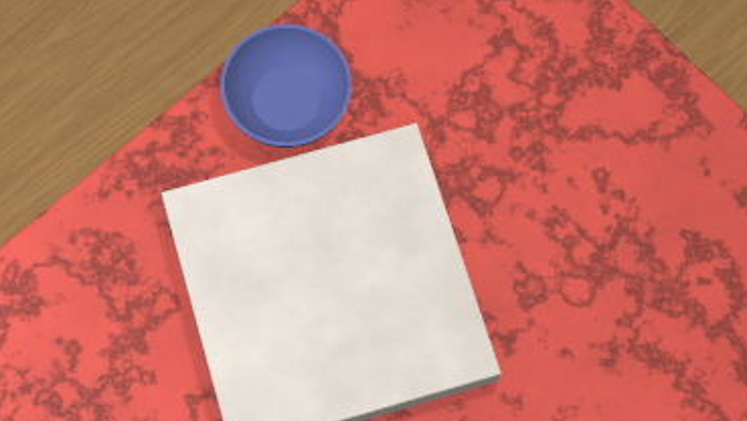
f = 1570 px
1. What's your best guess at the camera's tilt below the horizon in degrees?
72
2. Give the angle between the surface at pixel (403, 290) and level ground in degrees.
0
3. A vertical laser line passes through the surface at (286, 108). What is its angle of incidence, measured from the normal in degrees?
0
